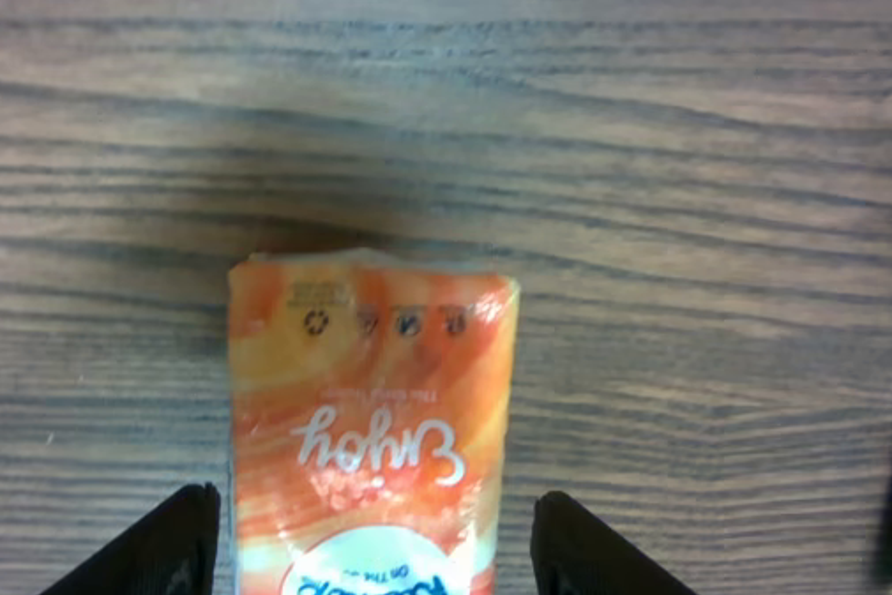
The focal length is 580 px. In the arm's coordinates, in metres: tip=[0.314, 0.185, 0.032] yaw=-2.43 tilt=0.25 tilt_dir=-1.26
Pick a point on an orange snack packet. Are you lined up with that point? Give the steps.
Orange snack packet: pixel (371, 338)
Spot straight below the gripper: (377, 510)
Offset right in the picture ≈ -0.001 m
Offset up in the picture ≈ 0.029 m
Picture right, in the arm's axes = (cos(yaw), sin(yaw)) = (cos(-2.43), sin(-2.43)) = (-0.757, -0.653)
Picture up, in the arm's axes = (-sin(yaw), cos(yaw)) = (0.653, -0.757)
Move = offset right × picture right + offset up × picture up = -0.001 × (-0.757, -0.653) + 0.029 × (0.653, -0.757) = (0.020, -0.021) m
Goal = tip + move = (0.314, 0.185) + (0.020, -0.021) = (0.334, 0.164) m
Length of the move = √(0.020² + (-0.021)²) = 0.029 m
Lined up (within 0.02 m)? 0.029 ≥ 0.02, so no
